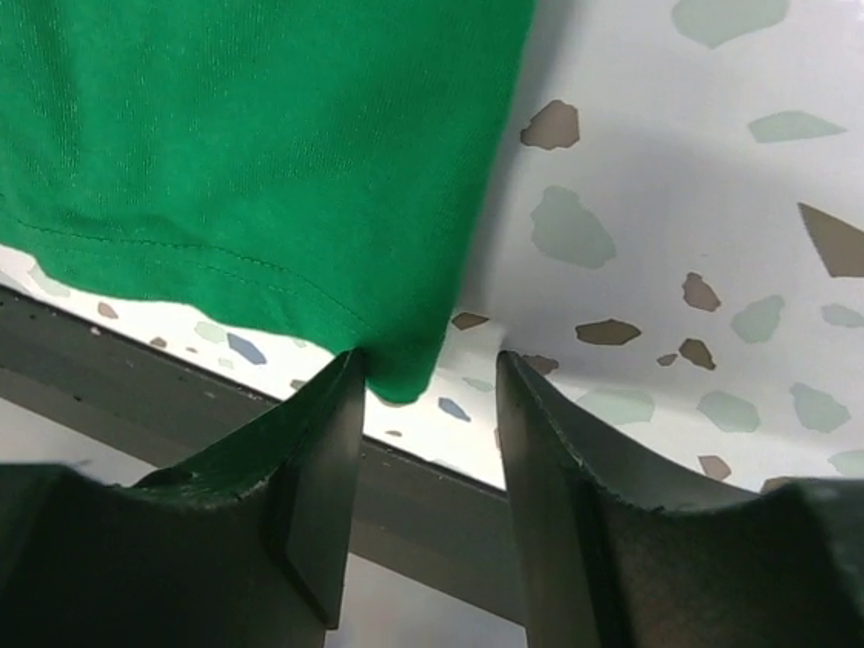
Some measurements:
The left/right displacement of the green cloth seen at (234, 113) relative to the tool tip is 3.7 cm left.
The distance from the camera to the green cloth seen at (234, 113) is 11.7 cm.
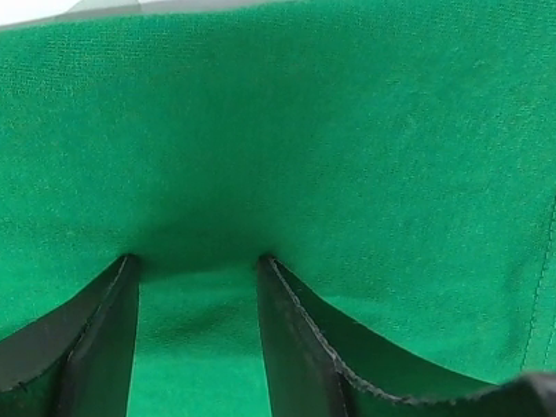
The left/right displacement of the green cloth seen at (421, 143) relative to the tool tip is 5.2 cm right.
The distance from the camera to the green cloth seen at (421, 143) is 12.3 cm.
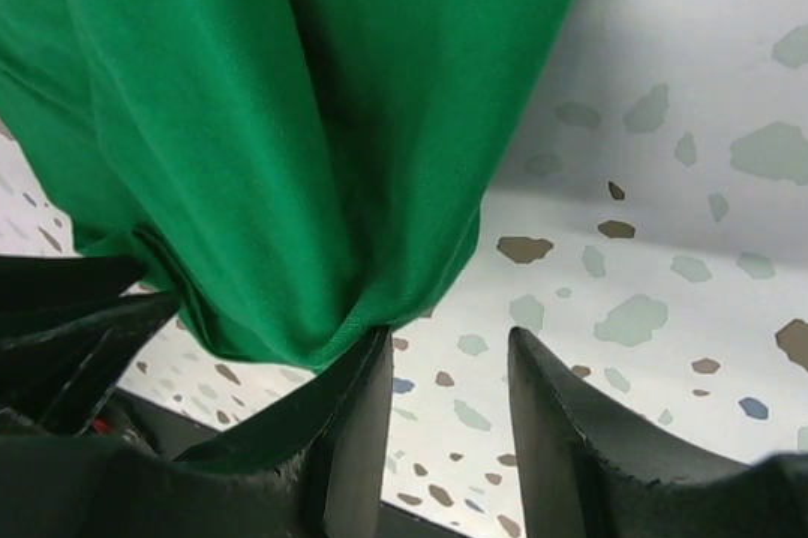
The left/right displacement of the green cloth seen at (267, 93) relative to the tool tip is 3.8 cm left.
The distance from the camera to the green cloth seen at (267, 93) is 12.5 cm.
